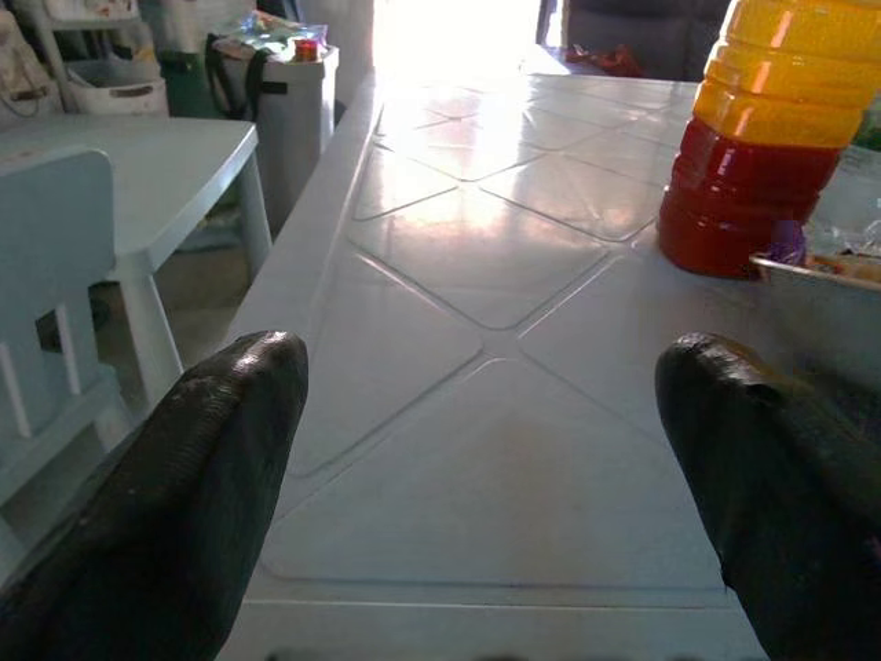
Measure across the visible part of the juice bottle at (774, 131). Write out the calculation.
Actual size ≈ 6.6 cm
Edges: (695, 105), (839, 153)
Size in the image = √((839 - 695)² + (153 - 105)²) = 152 px
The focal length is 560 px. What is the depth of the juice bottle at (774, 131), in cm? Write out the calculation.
Depth = focal length × actual size / size in the image = 560 × 6.6 / 152 = 24.3 cm
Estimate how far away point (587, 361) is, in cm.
20.4
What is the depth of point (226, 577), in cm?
6.8
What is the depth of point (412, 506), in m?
0.146
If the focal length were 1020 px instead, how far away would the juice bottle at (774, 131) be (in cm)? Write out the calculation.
Depth = focal length × actual size / size in the image = 1020 × 6.6 / 152 = 44.3 cm
